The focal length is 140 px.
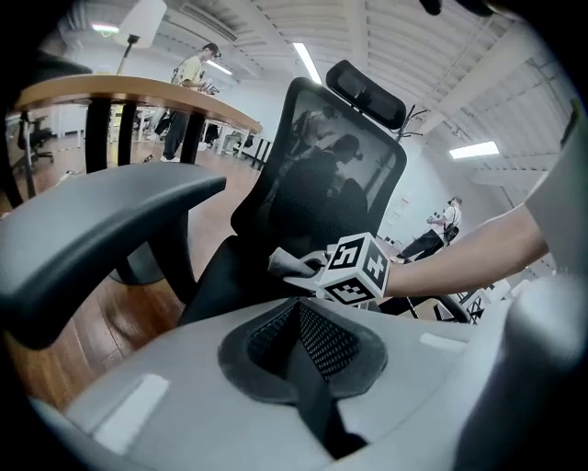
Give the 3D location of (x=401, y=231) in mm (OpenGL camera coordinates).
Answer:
(2728, 20, -2999)

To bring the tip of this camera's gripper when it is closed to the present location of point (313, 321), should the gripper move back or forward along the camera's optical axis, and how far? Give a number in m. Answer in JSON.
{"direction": "back", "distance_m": 0.025}

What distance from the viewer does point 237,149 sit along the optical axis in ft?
11.286

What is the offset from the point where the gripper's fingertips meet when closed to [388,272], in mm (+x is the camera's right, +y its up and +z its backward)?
(125, -4, -61)

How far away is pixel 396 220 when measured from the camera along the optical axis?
298.2cm

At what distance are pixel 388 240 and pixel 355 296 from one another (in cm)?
383.2

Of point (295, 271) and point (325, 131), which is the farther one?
point (325, 131)

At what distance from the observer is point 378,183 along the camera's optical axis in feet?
1.417

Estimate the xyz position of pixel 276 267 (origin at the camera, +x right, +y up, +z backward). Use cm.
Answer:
(-3.6, -7.0, -26.9)

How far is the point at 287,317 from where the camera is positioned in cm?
8.8

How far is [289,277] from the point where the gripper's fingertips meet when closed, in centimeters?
16.6

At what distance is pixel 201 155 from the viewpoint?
2.500 meters

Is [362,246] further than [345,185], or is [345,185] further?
[345,185]

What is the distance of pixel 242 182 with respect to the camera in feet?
6.850

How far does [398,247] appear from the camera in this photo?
3138 millimetres

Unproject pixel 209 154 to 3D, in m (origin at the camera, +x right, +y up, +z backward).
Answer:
(-2.105, 1.954, -2.887)

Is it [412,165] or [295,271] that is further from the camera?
[412,165]

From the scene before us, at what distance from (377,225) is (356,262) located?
0.383 meters

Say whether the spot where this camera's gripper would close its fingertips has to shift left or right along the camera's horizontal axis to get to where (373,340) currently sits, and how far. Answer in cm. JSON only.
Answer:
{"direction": "right", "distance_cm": 2.8}

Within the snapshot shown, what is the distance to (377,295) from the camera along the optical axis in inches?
6.00

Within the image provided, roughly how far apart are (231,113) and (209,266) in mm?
314

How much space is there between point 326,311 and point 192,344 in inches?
3.05

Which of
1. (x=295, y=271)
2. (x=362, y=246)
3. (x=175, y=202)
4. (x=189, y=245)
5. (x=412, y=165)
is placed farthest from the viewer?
(x=412, y=165)

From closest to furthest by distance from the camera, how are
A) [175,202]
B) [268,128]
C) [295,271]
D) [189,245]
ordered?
[175,202] < [295,271] < [189,245] < [268,128]

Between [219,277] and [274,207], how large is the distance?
0.745ft

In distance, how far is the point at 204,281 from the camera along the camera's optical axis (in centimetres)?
20.7

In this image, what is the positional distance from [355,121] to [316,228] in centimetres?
40.0
